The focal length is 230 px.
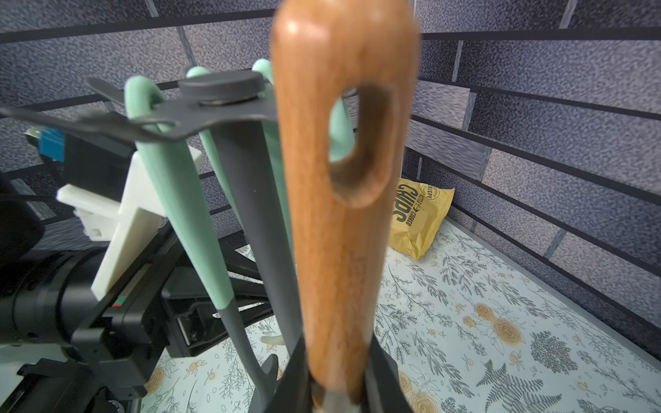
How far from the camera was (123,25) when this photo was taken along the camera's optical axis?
0.366 metres

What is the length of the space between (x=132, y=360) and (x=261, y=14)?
52.6 cm

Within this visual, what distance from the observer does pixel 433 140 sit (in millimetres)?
619

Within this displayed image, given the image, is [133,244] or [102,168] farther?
[133,244]

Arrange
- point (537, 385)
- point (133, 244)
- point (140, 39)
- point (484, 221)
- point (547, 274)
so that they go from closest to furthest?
point (133, 244) < point (537, 385) < point (140, 39) < point (547, 274) < point (484, 221)

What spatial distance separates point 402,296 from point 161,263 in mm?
417

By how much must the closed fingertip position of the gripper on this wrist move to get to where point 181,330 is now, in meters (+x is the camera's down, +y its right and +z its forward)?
(0.023, -0.098, 0.053)

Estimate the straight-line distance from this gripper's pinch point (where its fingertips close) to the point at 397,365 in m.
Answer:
0.337

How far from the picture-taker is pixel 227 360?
1.303 feet

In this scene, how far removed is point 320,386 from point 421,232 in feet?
1.642

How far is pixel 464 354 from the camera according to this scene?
14.62 inches

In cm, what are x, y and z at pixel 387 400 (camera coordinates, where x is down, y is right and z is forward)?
(4.7, 1.4, 6.1)

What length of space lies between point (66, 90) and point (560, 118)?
80.0 cm

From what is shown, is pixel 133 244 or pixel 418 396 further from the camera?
pixel 418 396

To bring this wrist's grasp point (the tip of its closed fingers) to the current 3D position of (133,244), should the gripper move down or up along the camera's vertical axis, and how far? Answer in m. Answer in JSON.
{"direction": "up", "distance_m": 0.031}

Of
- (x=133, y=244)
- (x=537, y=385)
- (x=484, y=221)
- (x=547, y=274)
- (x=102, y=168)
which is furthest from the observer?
(x=484, y=221)

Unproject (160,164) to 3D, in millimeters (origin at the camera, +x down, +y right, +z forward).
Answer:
(-14, -58, 77)

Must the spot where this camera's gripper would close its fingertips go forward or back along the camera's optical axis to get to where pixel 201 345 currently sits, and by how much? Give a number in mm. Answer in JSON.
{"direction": "forward", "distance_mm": 66}

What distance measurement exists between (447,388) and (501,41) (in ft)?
1.791

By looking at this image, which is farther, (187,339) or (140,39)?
(140,39)

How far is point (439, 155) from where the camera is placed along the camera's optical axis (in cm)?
61.6

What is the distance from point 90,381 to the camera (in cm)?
29.4

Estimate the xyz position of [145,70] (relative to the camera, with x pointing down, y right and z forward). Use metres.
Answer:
(-0.224, -0.328, 0.401)

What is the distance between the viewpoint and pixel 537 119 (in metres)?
0.404

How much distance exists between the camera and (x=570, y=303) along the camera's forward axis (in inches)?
16.57

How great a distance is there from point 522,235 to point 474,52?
36.5cm

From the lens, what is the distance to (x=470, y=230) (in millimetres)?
604
